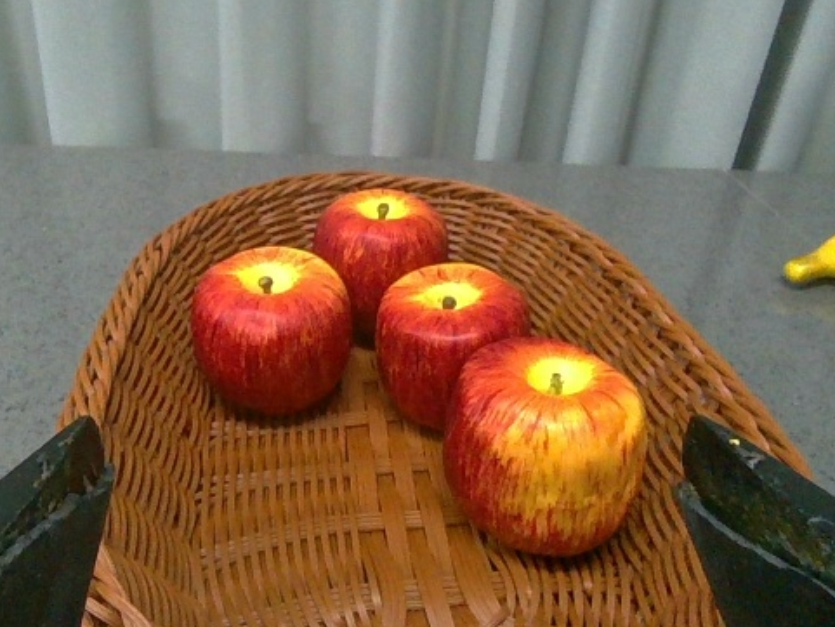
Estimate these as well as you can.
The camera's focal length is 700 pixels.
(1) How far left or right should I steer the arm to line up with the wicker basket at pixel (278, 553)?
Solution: Around 2.3 cm left.
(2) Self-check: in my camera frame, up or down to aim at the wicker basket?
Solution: Down, in the camera frame.
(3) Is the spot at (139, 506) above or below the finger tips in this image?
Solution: The spot at (139, 506) appears below the finger tips in the image.
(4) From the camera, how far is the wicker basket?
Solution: Depth: 24.6 cm.
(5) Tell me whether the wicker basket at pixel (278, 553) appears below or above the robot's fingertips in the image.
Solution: The wicker basket at pixel (278, 553) appears below the robot's fingertips in the image.
